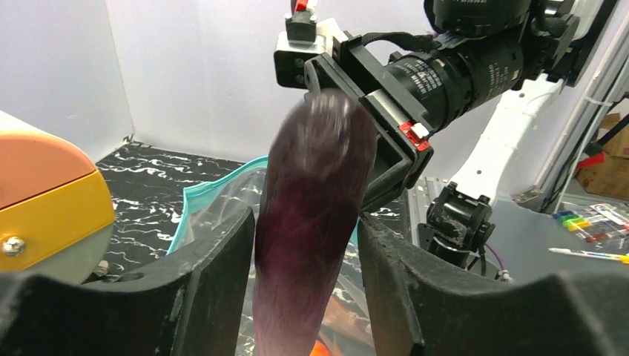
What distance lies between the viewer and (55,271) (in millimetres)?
392

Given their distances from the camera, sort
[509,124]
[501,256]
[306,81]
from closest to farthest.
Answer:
[306,81]
[509,124]
[501,256]

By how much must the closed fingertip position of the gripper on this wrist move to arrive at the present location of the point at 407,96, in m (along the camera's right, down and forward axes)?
(0.060, -0.068, 0.037)

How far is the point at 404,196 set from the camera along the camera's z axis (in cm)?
71.7

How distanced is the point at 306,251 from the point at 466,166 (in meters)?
0.407

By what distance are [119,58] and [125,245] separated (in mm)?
505

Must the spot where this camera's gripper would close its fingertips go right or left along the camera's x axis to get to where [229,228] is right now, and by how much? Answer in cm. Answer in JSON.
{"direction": "left", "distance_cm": 2.8}

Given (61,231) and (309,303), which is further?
(61,231)

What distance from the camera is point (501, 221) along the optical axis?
2.148 feet

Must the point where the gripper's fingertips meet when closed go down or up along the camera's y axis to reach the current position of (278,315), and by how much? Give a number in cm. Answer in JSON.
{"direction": "down", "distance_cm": 4.2}

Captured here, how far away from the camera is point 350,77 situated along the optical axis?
21.2 centimetres

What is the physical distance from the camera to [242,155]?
0.832 metres

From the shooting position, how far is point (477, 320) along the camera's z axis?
4.8 cm

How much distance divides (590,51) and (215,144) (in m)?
0.749

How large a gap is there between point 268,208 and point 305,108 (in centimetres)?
4.4

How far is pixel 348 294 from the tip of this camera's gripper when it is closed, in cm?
36.8

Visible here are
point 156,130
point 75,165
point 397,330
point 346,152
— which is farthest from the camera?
point 156,130

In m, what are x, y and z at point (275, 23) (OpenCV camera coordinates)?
(-0.069, -0.326, 0.660)

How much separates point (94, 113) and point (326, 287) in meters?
0.815

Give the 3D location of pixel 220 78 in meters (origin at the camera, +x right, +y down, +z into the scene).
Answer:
(-0.206, -0.240, 0.747)

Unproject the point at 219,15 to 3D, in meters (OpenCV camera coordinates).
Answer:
(-0.190, -0.353, 0.677)

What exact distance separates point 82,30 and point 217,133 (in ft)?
1.158

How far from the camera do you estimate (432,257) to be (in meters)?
0.093

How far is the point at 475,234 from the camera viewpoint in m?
0.445

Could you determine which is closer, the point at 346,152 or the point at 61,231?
the point at 346,152

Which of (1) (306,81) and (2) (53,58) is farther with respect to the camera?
(2) (53,58)

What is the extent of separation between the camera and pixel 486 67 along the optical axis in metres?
0.213
